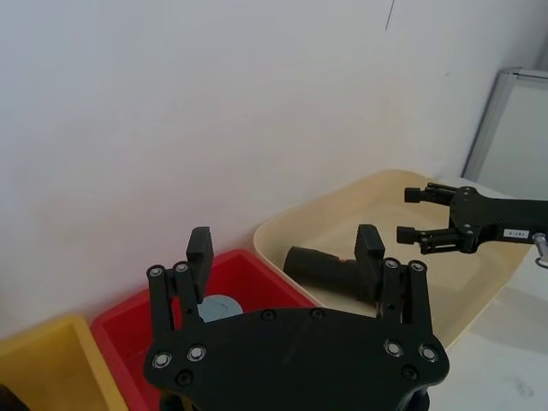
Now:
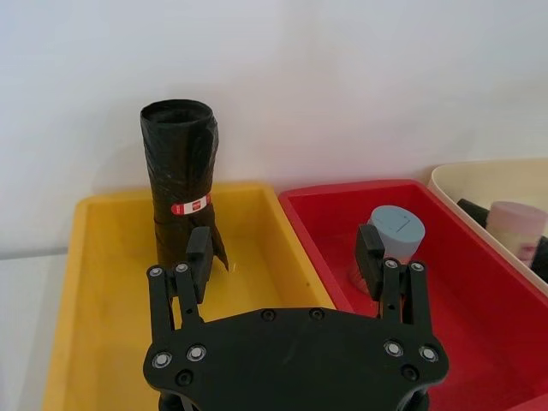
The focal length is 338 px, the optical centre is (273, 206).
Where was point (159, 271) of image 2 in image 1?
on the gripper
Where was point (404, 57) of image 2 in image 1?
[176, 155]
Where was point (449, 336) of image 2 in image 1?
hidden
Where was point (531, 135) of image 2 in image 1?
[332, 175]
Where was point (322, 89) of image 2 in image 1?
[95, 210]
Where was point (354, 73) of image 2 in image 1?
[125, 185]
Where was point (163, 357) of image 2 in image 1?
on the gripper
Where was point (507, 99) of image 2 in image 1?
[296, 156]
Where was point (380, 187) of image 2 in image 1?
hidden
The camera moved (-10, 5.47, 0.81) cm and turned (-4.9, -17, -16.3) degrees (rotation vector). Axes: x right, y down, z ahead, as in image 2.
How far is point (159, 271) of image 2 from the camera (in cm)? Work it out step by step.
Same point in image 1: it moves with the camera, so can't triangulate
Estimated depth: about 15.1 cm
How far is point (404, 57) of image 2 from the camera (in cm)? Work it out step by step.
Same point in image 1: (176, 155)
Lens distortion: small
Corrected for the turn = (176, 155) rotated by (4.9, 17, 16.3) degrees = (299, 116)
Parallax in x = 299 - 404 = -105 px
Pixels from centre = 299 - 273 = 26 px
Depth = (focal length * move right - pixels from centre * move ahead) / parallax = (338 * (-10) - 26 * 0.81) / (-105) = (-3380 - 21.06) / (-105) = -3401.06 / (-105) = 32.4 cm
